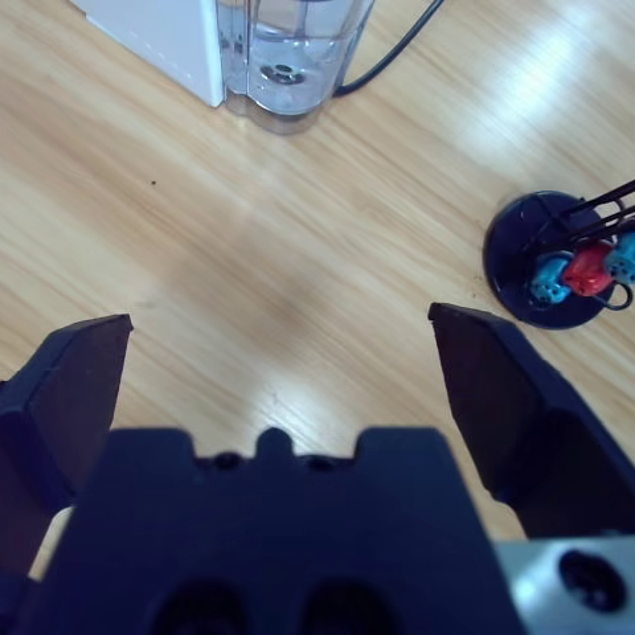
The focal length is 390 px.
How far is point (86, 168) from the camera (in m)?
0.29
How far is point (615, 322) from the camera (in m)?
0.32
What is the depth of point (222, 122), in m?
0.30
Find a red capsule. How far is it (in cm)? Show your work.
Pixel: (586, 277)
Endpoints: (586, 247), (588, 296)
Size in the image = √((588 − 586)² + (296 − 247)²) = 49 px
Physical size ≈ 3.1 cm
Depth = focal length × physical size ÷ size in the image = 390 × 3.1 ÷ 49 = 24.7 cm
